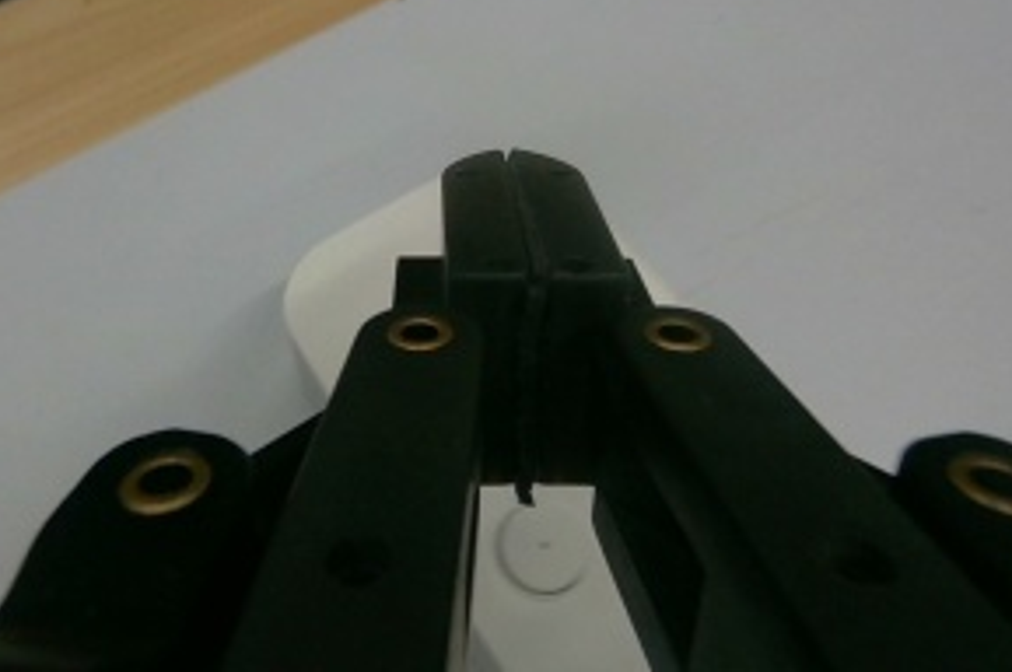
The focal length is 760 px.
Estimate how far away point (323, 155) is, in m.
0.204
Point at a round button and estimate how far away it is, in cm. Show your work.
Pixel: (541, 540)
Edge pixels: (498, 551), (586, 551)
Size in the image = 586 - 498 = 88 px
Physical size ≈ 1.5 cm
Depth = focal length * physical size / size in the image = 760 * 1.5 / 88 = 13.0 cm
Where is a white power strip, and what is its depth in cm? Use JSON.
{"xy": [551, 624], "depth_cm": 12.1}
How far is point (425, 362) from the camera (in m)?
0.072
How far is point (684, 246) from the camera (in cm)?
19.1
